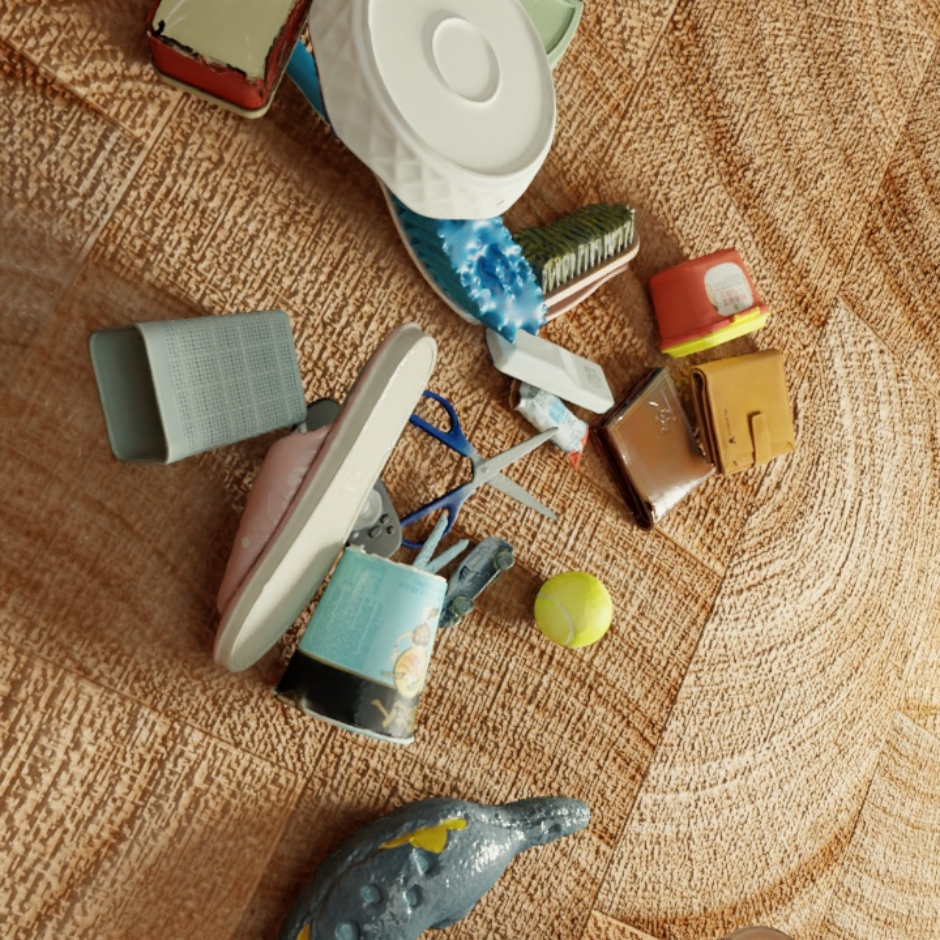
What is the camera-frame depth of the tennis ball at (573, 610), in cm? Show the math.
Edges: (533, 609), (613, 609)
True size parallel to the image plane: about 6.8 cm
Size in pixels = 613 - 533 = 80 px
Focal length: about 1200 px
Depth = focal length * true size / size in pixels = 1200 * 6.8 / 80 = 102.0 cm
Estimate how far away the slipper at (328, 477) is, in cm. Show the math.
Edges: (424, 333), (231, 672)
True size parallel to the image plane: about 26.8 cm
Size in pixels = sqrt((424 - 231)^2 + (672 - 333)^2) = 390 px
Depth = focal length * true size / size in pixels = 1200 * 26.8 / 390 = 82.5 cm
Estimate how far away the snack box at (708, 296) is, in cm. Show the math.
Edges: (658, 343), (767, 304)
True size parallel to the image plane: about 10.5 cm
Size in pixels = sqrt((767 - 658)^2 + (343 - 304)^2) = 116 px
Depth = focal length * true size / size in pixels = 1200 * 10.5 / 116 = 108.6 cm
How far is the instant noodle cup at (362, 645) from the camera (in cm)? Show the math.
Edges: (397, 562), (343, 728)
True size parallel to the image plane: about 12.6 cm
Size in pixels = sqrt((397 - 343)^2 + (728 - 562)^2) = 175 px
Depth = focal length * true size / size in pixels = 1200 * 12.6 / 175 = 86.4 cm
